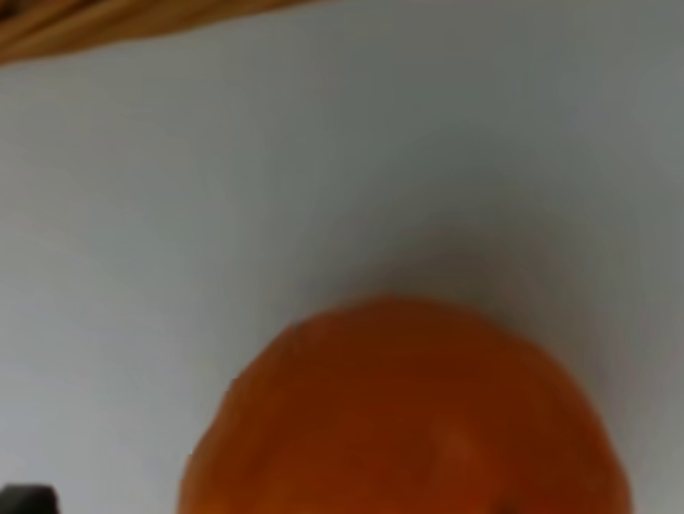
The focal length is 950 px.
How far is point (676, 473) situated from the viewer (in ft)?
0.631

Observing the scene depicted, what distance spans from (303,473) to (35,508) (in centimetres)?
4.0

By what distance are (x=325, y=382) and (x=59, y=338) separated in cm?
7.7

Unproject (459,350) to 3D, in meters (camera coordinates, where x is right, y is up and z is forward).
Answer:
(0.019, -0.015, 0.151)

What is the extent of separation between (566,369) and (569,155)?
0.143ft

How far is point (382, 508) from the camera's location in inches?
5.27

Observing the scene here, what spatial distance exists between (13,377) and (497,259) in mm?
103

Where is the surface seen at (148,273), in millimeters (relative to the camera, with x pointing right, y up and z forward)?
(-39, -3, 197)

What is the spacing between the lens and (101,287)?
0.650 feet

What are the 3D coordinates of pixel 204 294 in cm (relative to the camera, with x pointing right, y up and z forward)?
(-2.8, -0.8, 19.7)

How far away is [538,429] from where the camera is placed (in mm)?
145

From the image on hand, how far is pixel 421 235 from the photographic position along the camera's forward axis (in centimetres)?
19.1

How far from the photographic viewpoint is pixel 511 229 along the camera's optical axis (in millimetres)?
190

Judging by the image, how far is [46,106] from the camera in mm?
195

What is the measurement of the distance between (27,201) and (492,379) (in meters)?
0.105

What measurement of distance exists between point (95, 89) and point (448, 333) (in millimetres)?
90

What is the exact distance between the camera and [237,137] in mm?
192

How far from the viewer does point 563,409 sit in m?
0.151
